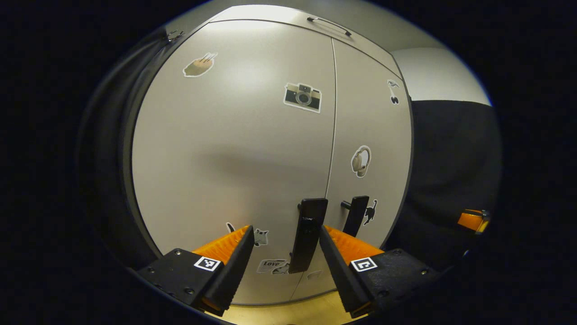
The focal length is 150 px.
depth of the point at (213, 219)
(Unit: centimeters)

13.1 centimeters

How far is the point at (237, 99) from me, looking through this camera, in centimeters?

12.3 centimeters

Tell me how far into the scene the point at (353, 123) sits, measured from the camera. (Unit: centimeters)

17.4 centimeters

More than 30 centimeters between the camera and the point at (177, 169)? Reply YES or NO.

NO

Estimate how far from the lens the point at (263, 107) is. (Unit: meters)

0.133 meters

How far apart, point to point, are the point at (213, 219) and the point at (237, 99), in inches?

5.6 inches

